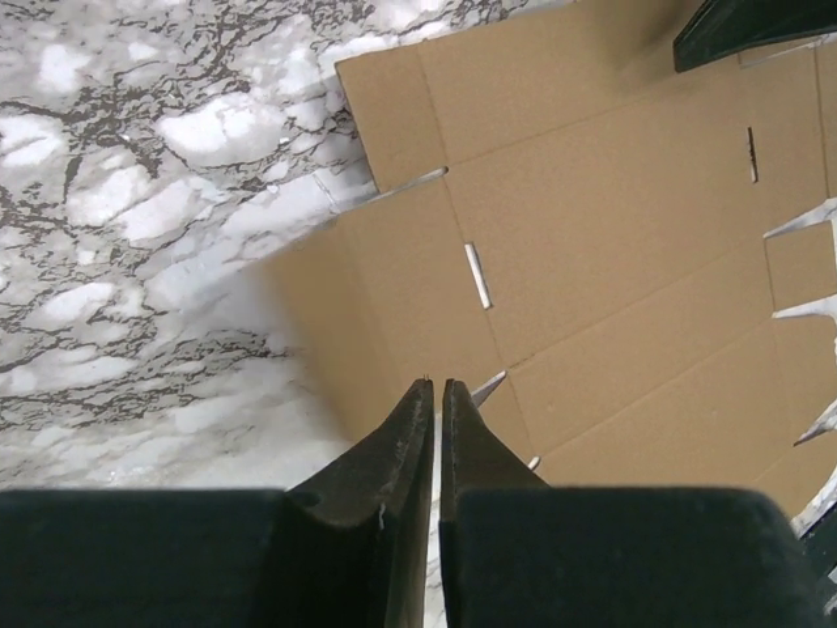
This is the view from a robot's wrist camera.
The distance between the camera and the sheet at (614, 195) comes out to 269 mm.
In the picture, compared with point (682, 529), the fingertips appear higher.
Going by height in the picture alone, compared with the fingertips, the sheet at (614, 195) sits higher.
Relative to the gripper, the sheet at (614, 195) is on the right.
